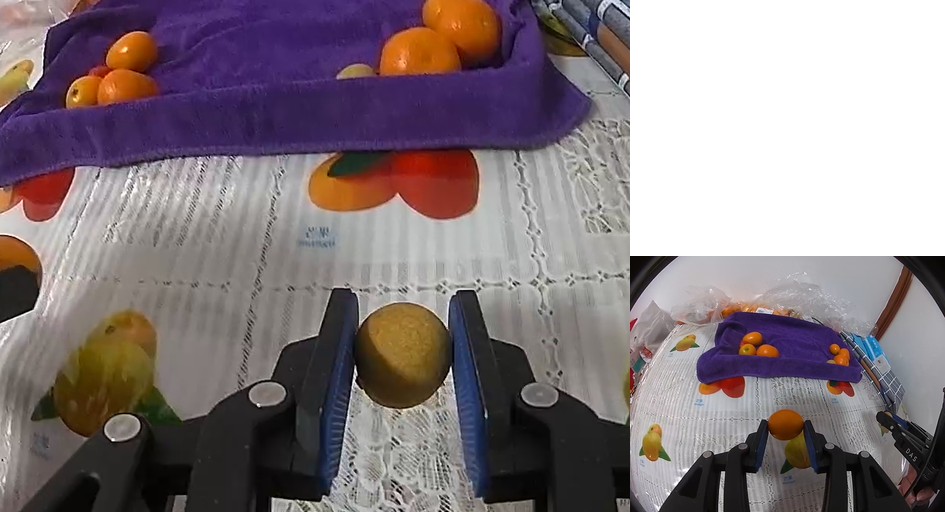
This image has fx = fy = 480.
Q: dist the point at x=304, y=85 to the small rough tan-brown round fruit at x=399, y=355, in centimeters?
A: 16.1 cm
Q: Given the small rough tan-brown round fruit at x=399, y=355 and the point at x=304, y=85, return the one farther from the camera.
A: the point at x=304, y=85
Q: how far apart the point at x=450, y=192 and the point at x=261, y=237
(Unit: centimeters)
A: 9.3 cm
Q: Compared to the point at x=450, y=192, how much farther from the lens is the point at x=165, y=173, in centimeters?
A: 4.7 cm
